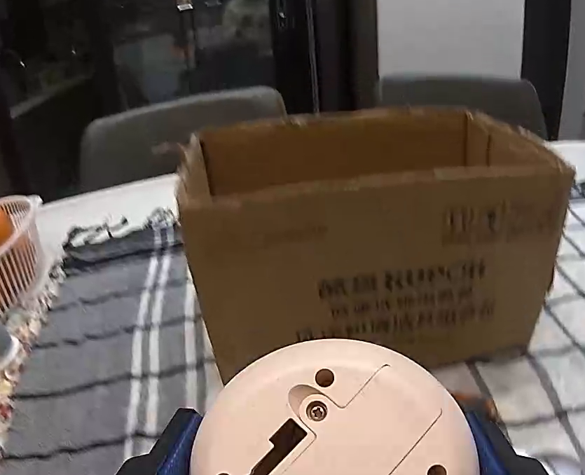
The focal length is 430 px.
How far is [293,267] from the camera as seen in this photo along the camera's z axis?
0.222 meters

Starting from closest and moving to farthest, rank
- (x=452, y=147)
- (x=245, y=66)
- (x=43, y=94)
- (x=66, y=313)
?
1. (x=452, y=147)
2. (x=66, y=313)
3. (x=245, y=66)
4. (x=43, y=94)

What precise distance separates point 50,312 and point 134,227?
0.174 meters

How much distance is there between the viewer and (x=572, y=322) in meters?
0.308

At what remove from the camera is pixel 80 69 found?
1.884 m

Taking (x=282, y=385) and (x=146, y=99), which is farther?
(x=146, y=99)

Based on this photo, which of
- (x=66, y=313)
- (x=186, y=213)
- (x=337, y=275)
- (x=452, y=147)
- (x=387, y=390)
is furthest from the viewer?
(x=66, y=313)

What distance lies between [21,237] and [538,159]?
504mm

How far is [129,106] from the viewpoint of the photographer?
150.7cm

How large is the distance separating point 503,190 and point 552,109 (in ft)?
10.420

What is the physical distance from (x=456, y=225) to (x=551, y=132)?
3226 mm

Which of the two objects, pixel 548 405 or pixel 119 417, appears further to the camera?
pixel 119 417

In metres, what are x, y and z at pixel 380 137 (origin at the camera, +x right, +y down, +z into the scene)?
(0.069, -0.083, 0.340)

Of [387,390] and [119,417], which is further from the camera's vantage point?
[119,417]

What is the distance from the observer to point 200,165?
0.299 metres

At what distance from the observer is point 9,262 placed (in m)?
0.403

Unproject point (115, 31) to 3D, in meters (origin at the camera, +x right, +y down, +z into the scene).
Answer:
(-0.641, -0.763, 1.341)

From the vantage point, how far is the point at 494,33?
1372 mm

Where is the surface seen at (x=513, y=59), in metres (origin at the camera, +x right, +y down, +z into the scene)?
(0.833, -0.730, 1.427)

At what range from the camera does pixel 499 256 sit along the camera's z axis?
0.763 ft

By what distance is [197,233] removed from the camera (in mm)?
207

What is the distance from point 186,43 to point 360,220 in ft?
4.786
